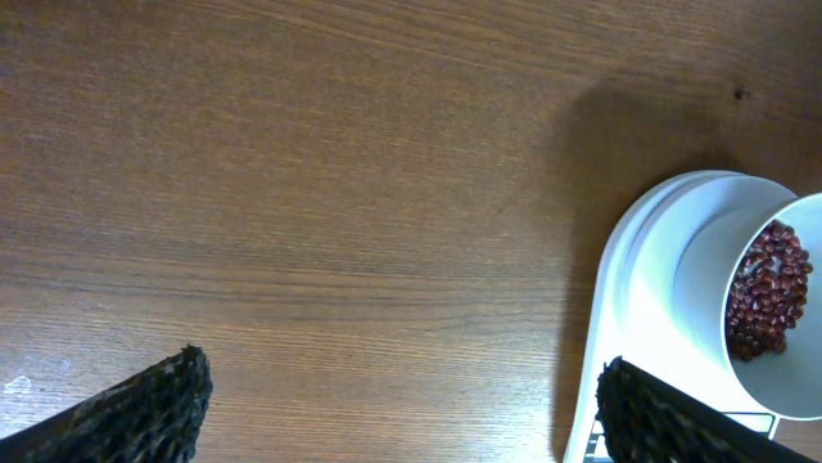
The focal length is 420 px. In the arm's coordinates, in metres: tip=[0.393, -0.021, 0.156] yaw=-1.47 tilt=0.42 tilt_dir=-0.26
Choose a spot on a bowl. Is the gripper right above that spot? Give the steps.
Bowl: at (780, 377)
Where the gripper would land: (368, 268)
Error right in the image: about 0.241 m
Error up in the image: about -0.060 m
Image right, in the arm's axes = (cos(yaw), sin(yaw)) = (cos(-1.47), sin(-1.47)) = (0.101, -0.995)
Image up, in the arm's axes = (-sin(yaw), cos(yaw)) = (0.995, 0.101)
Move = error right * image right + error up * image up = 0.241 * (0.101, -0.995) + (-0.060) * (0.995, 0.101) = (-0.035, -0.246) m
New position = tip + move = (0.393, -0.021) + (-0.035, -0.246) = (0.358, -0.267) m
Distance to move = sqrt((-0.035)^2 + (-0.246)^2) = 0.248 m
Lined up (within 0.02 m)? 0.248 >= 0.02, so no
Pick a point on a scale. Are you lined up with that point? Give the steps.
Scale: at (635, 332)
Where the gripper would land: (368, 268)
Error right in the image: about 0.163 m
Error up in the image: about -0.037 m
Image right, in the arm's axes = (cos(yaw), sin(yaw)) = (cos(-1.47), sin(-1.47)) = (0.101, -0.995)
Image up, in the arm's axes = (-sin(yaw), cos(yaw)) = (0.995, 0.101)
Move = error right * image right + error up * image up = 0.163 * (0.101, -0.995) + (-0.037) * (0.995, 0.101) = (-0.020, -0.166) m
New position = tip + move = (0.393, -0.021) + (-0.020, -0.166) = (0.373, -0.187) m
Distance to move = sqrt((-0.020)^2 + (-0.166)^2) = 0.167 m
Lined up (within 0.02 m)? 0.167 >= 0.02, so no
